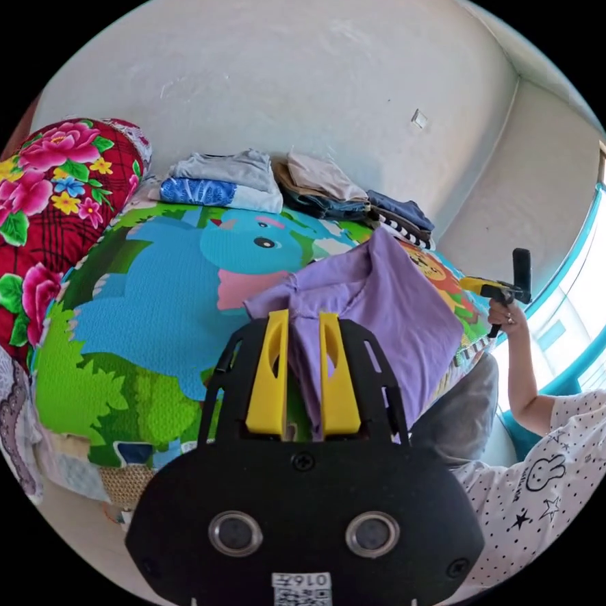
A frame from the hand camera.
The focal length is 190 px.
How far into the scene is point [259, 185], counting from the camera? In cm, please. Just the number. 65.3
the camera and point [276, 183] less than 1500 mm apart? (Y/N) Y
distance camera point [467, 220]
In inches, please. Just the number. 63.7
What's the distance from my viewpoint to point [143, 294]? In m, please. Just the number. 0.280
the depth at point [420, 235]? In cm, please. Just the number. 101.1
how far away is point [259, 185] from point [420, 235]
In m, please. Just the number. 0.956
